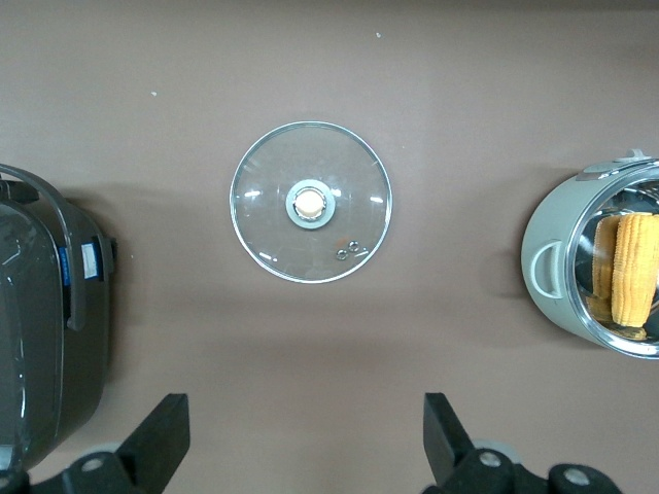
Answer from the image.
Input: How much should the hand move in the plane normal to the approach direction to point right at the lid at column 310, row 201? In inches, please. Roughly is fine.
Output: 1 inch to the left and 4 inches up
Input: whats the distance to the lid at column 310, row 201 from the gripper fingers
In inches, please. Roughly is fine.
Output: 16 inches
